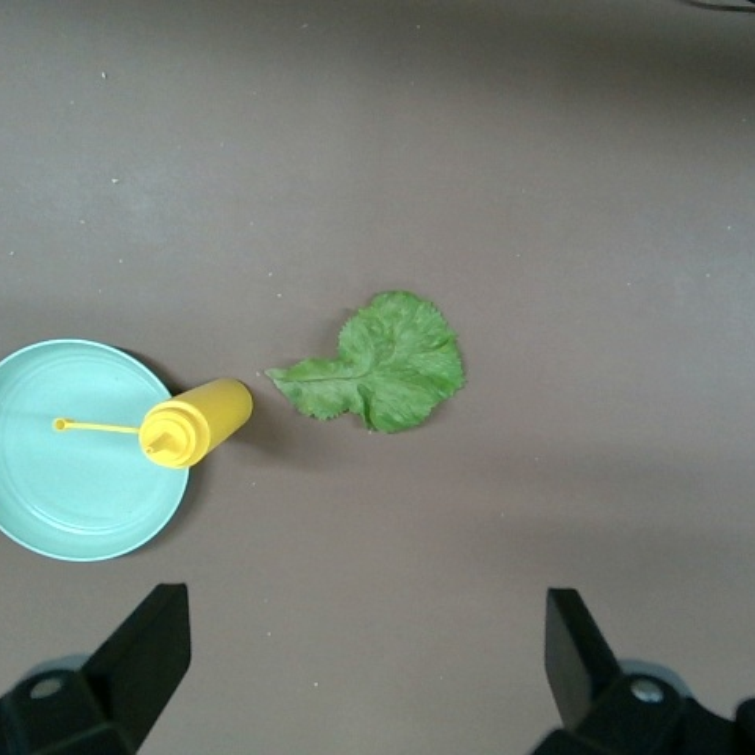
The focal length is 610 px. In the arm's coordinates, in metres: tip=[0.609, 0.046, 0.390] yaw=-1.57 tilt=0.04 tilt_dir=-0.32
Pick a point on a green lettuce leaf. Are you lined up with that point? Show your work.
Green lettuce leaf: pixel (397, 365)
Spot straight below the gripper: (390, 411)
Gap right in the image ≈ 0.006 m
Gap up in the image ≈ 0.041 m
Image right, in the arm's axes = (cos(yaw), sin(yaw)) = (cos(-1.57), sin(-1.57)) = (0.001, -1.000)
Image up, in the arm's axes = (-sin(yaw), cos(yaw)) = (1.000, 0.001)
Move = gap right · image right + gap up · image up = 0.006 · (0.001, -1.000) + 0.041 · (1.000, 0.001) = (0.041, -0.006) m
New position = tip + move = (0.609, 0.046) + (0.041, -0.006) = (0.650, 0.040) m
Distance to move = √(0.041² + (-0.006)²) = 0.041 m
Lined up (within 0.02 m)? 0.041 ≥ 0.02, so no
